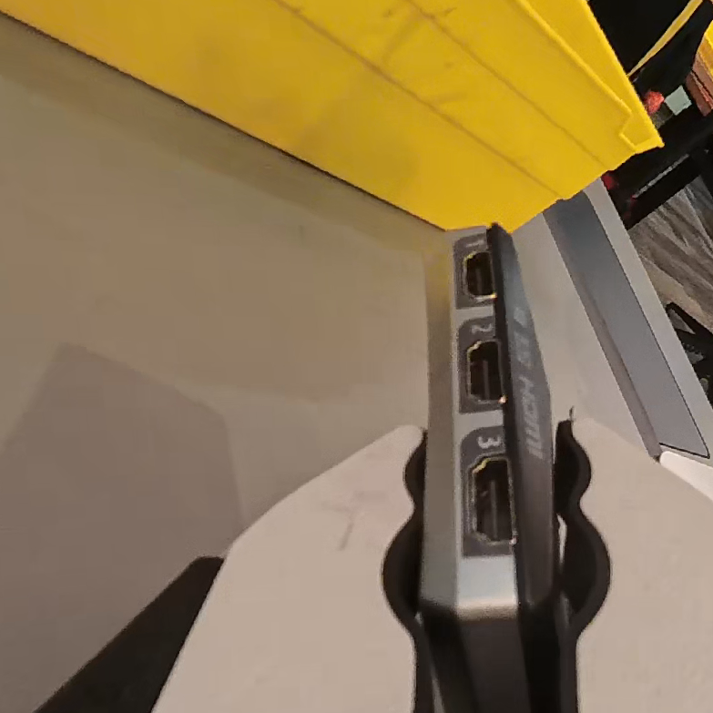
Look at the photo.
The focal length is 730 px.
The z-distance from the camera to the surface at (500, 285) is 127 millimeters.
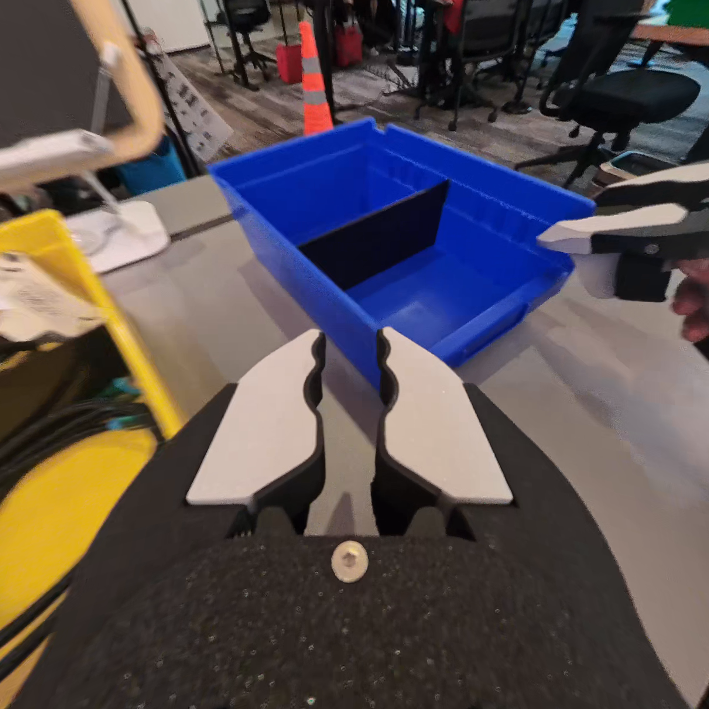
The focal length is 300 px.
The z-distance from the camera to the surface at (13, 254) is 245 millimeters.
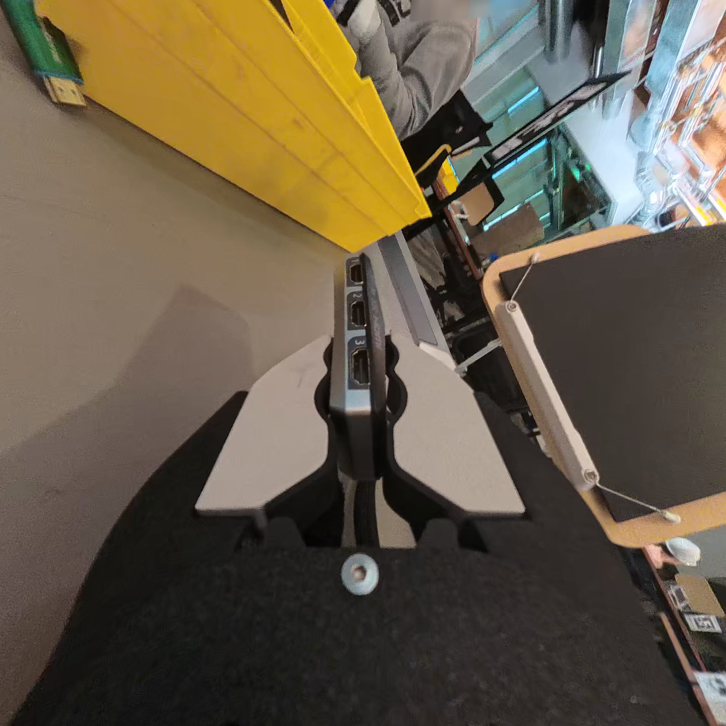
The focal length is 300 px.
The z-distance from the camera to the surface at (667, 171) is 3634 millimeters.
